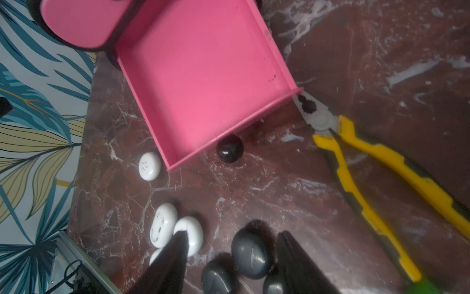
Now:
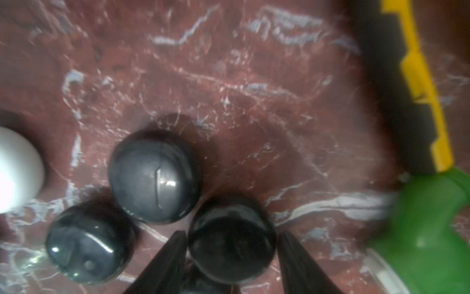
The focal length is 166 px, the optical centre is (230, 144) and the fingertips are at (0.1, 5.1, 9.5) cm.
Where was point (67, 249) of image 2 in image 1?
[209, 284]
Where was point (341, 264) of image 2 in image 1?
out of view
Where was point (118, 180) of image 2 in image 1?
[235, 250]
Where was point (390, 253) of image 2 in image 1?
out of view
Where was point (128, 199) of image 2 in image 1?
[238, 260]
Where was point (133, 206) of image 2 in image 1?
[240, 265]
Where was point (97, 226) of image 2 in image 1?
[222, 272]
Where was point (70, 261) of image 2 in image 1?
[210, 290]
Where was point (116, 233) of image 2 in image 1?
[230, 279]
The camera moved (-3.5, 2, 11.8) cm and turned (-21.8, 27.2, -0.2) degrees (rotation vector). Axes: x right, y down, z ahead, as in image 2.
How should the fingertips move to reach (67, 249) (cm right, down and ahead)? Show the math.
Same point in image 1: (209, 284)
Lens distortion: small
Corrected for the turn = (209, 284) rotated by (21.8, -27.2, 0.2) degrees = (131, 212)
Shift in x = 131 - 67 = 64 px
Pixels from centre = 131 - 230 = -99 px
Depth = (focal length * move right - pixels from centre * move ahead) / shift = (166 * (-3.5) - (-99) * 11.8) / 64 = (-581 - (-1168.2)) / 64 = 587.2 / 64 = 9.2 cm
Right of the camera ≈ -9.1 cm
Down from the camera ≈ 5.4 cm
From the fingertips = (right, down, depth) - fingertips = (-9.1, 5.4, 9.2) - (0.1, 5.1, 9.5) = (-9.2, 0.3, -0.3) cm
Between the fingers? no
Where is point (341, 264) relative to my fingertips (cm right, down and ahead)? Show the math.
Same point in image 1: out of view, so can't triangulate
Depth by eye ≈ 10.6 cm
Right of the camera ≈ 7.1 cm
Down from the camera ≈ 7.2 cm
From the fingertips = (right, down, depth) - fingertips = (7.1, 7.2, 10.6) - (0.1, 5.1, 9.5) = (7.0, 2.1, 1.1) cm
Between the fingers? no
